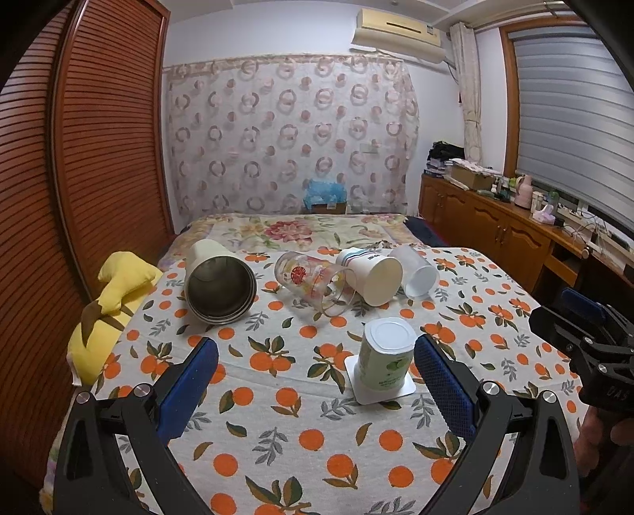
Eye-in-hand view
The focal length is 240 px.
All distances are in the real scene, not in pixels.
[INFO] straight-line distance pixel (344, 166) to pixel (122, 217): 183.9 centimeters.
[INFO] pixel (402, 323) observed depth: 19.9 centimeters.
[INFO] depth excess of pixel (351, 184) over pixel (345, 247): 99.4 centimeters.
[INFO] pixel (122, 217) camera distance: 75.6 centimeters.
